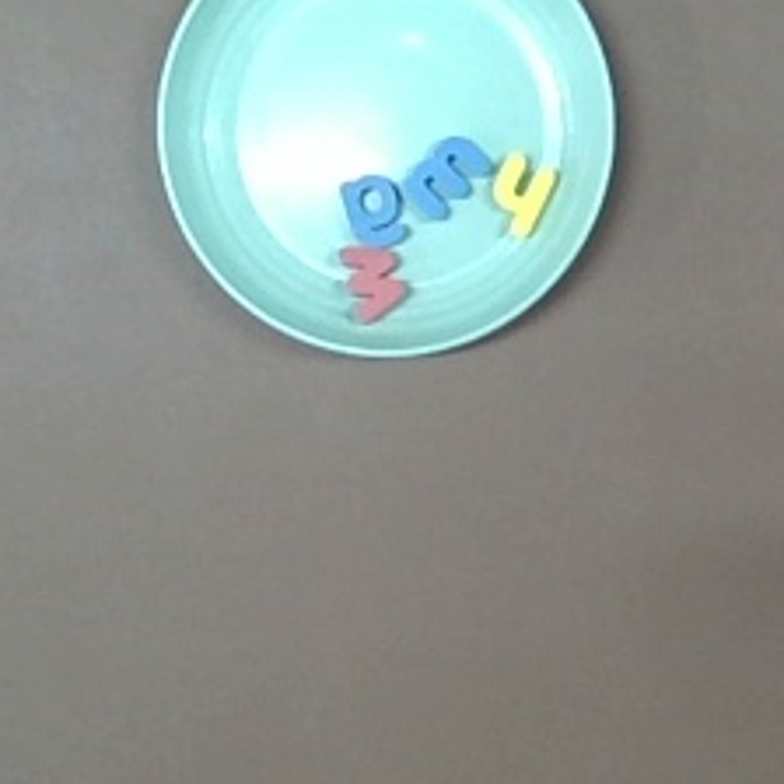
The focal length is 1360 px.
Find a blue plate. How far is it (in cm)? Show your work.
Location: (383, 82)
Opposite edges: (159, 126), (614, 126)
Size in pixels = 614 − 159 = 455 px
Actual size ≈ 19.9 cm
Distance from the camera = focal length × actual size ÷ size in pixels = 1360 × 19.9 ÷ 455 = 59.5 cm
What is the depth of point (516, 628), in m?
0.64
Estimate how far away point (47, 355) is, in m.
0.62
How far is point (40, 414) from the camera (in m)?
0.63
